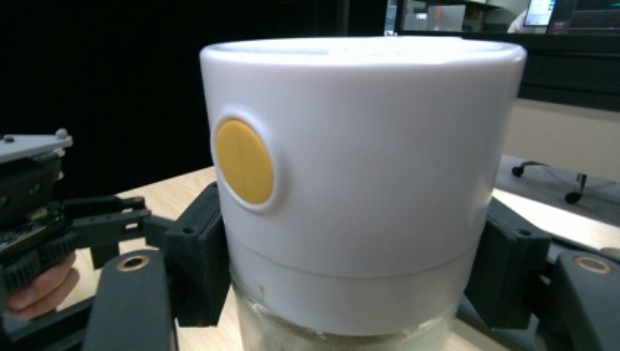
What is the distance between the point at (x=31, y=230) and the point at (x=370, y=337), measured point to point, in cm?
around 21.9cm
What is the distance between the point at (x=557, y=266) and the point at (x=271, y=331), measured point to point, in cm?
around 6.2cm
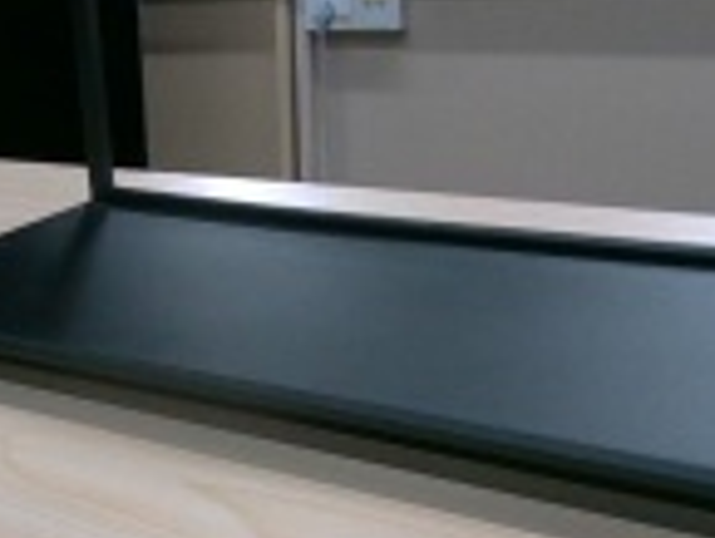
What is the distance between the point at (x=337, y=535) and the point at (x=194, y=66), measured point to point, in cm?
around 134.4cm
What is the distance between the point at (x=332, y=81) and the point at (x=446, y=170), measured point to point, in cm?
around 19.1cm
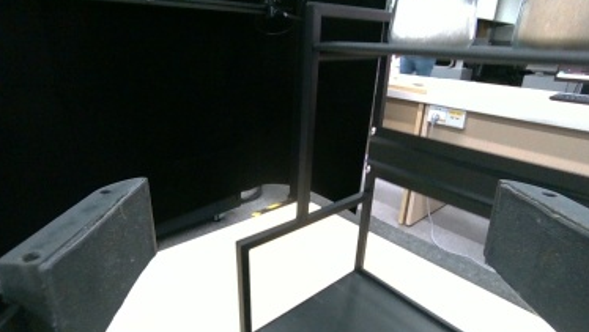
What is the distance between the point at (x=320, y=239) and the point at (x=495, y=166), measured point to point, in cm?
around 30.1cm
What is the distance between the point at (x=232, y=290) and the point at (x=125, y=307), measured point to point, in cm?
around 12.8cm
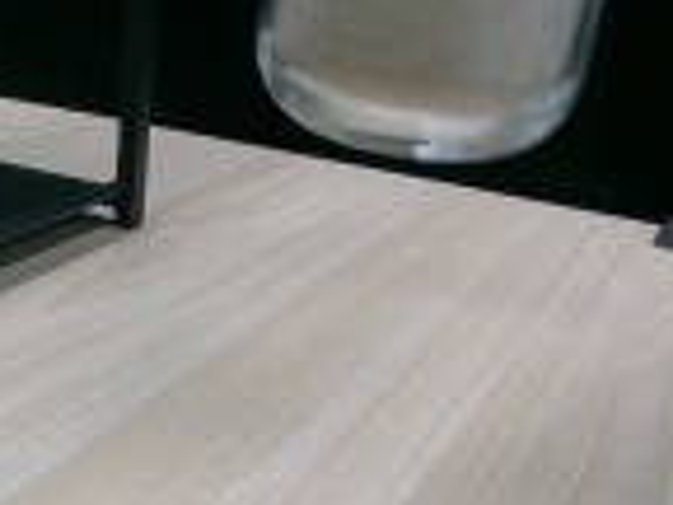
What is the distance between the point at (x=175, y=170) and the point at (x=39, y=381), measured point to point, in cm?
around 23.5cm
What is the distance between the point at (x=493, y=441) and the point at (x=114, y=240), measured point to point, in cm?
around 17.5cm
